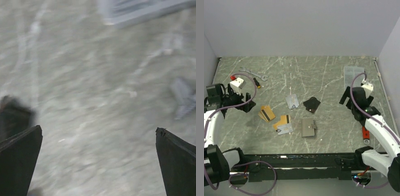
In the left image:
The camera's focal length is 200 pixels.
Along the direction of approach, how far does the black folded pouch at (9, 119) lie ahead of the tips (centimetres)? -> I'd say 10.6 cm.
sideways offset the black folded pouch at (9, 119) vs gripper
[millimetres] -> 149 mm to the left.
